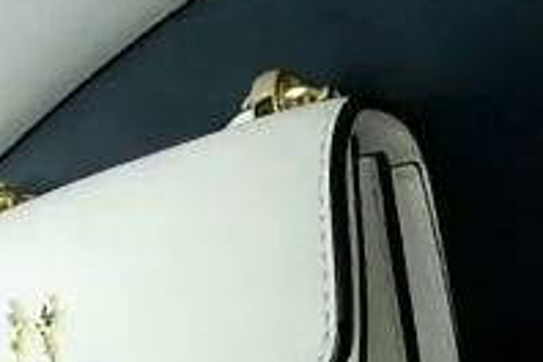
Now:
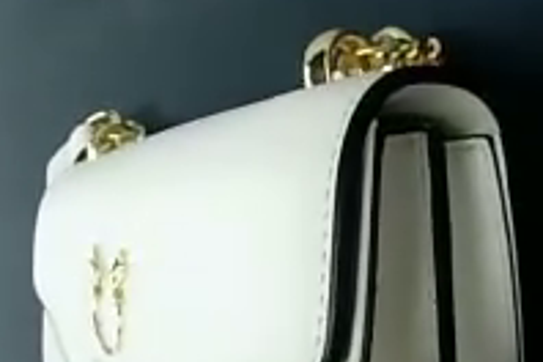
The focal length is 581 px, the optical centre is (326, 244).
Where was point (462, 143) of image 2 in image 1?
moved
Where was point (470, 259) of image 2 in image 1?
moved
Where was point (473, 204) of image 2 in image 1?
moved
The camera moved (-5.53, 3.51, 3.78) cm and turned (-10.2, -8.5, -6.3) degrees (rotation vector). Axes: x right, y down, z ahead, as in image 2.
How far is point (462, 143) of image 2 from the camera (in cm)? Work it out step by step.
Same point in image 1: it moved, so can't triangulate
Depth ≈ 13.3 cm
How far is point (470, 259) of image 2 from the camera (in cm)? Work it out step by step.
Same point in image 1: it moved, so can't triangulate
Depth ≈ 13.2 cm
